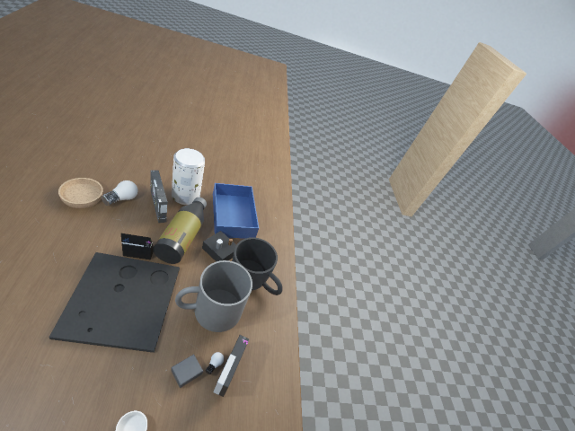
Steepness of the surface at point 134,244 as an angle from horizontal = 90 deg
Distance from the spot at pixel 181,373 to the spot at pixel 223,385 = 7.4 centimeters
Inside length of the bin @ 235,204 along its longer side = 13.7 centimeters
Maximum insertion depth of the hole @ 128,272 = 0.5 centimeters
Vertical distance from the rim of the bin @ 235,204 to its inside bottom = 3.6 centimeters
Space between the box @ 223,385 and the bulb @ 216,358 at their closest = 0.6 centimeters
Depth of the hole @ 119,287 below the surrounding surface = 0.6 centimeters
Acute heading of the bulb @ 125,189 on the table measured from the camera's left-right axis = 56 deg
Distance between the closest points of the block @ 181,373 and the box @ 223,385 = 2.9 centimeters
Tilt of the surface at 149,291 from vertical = 90 deg
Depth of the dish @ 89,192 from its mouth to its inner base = 1.4 centimeters
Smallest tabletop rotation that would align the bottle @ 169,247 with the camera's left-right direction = 78 deg
